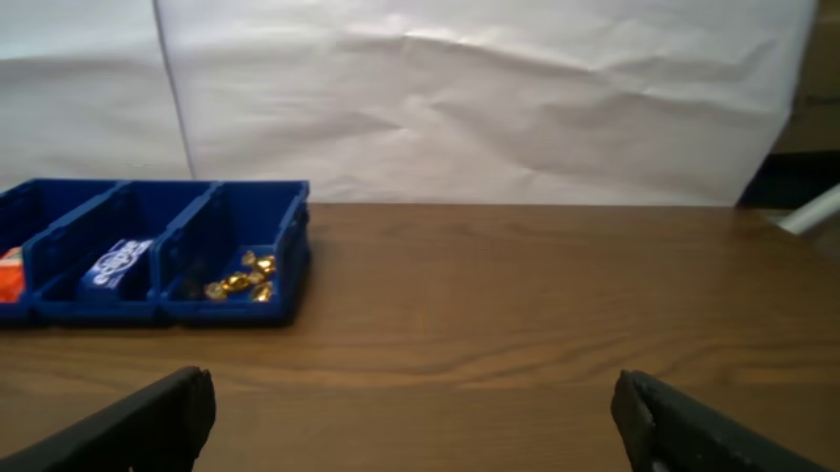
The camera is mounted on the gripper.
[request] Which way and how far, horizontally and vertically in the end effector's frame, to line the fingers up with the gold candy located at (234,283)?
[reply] left 183 millimetres, then down 160 millimetres
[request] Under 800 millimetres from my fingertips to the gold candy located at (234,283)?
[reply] yes
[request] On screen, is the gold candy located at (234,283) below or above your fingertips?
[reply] above
